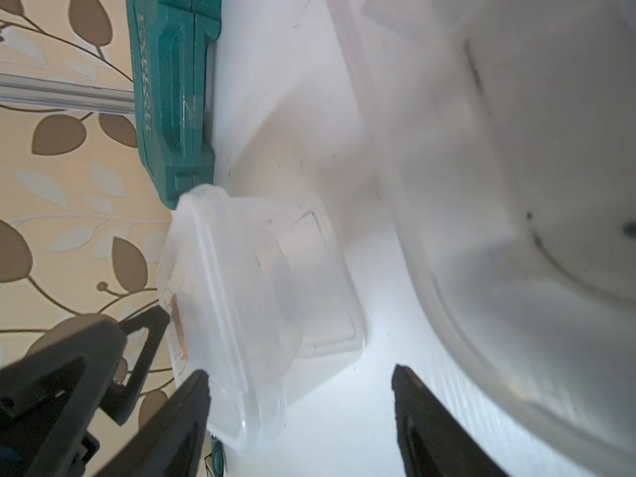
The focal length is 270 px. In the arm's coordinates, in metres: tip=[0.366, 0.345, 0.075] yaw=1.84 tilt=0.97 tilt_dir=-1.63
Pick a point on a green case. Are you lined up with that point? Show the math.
Green case: at (175, 28)
Where the gripper would land if lowered vertically: (403, 328)
Gap right in the image ≈ -0.222 m
Gap up in the image ≈ 0.193 m
Image right, in the arm's axes = (cos(yaw), sin(yaw)) = (cos(1.84), sin(1.84)) = (-0.266, 0.964)
Image up, in the arm's axes = (-sin(yaw), cos(yaw)) = (-0.964, -0.266)
Move = gap right × image right + gap up × image up = -0.222 × (-0.266, 0.964) + 0.193 × (-0.964, -0.266) = (-0.127, -0.265) m
New position = tip + move = (0.366, 0.345) + (-0.127, -0.265) = (0.239, 0.080) m
Length of the move = √((-0.127)² + (-0.265)²) = 0.294 m
Lined up (within 0.02 m)? 0.294 ≥ 0.02, so no
